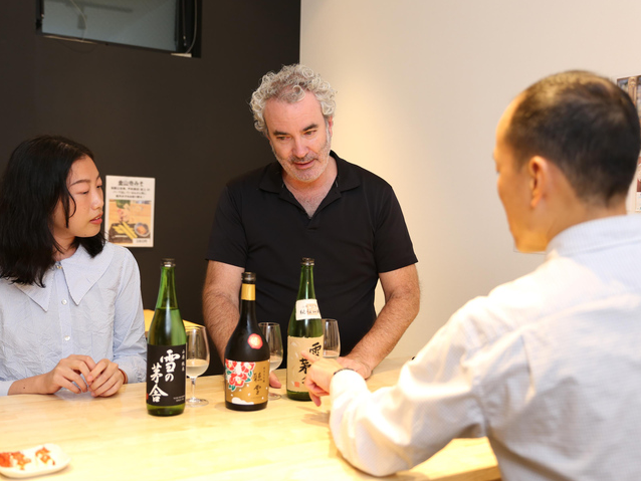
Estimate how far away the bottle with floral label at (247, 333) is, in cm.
154.2
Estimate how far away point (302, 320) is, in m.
1.657
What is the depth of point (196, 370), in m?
1.522
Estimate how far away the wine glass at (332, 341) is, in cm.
167.9
